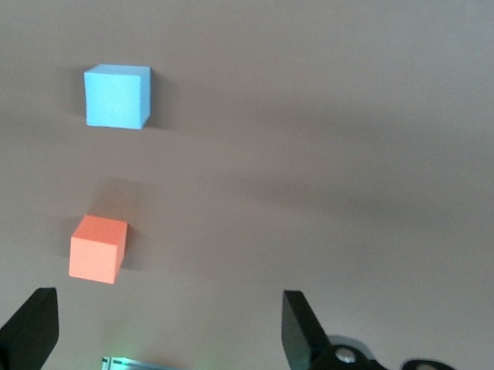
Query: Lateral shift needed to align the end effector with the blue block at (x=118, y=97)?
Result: left 0.074 metres
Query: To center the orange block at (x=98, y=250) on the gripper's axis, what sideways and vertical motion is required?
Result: left 0.117 metres / down 0.099 metres
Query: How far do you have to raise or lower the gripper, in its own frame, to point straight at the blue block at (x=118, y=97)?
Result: up 0.097 metres
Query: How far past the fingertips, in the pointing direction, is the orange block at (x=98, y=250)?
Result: 0.330 metres
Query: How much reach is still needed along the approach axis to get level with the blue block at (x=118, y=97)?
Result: 0.268 metres
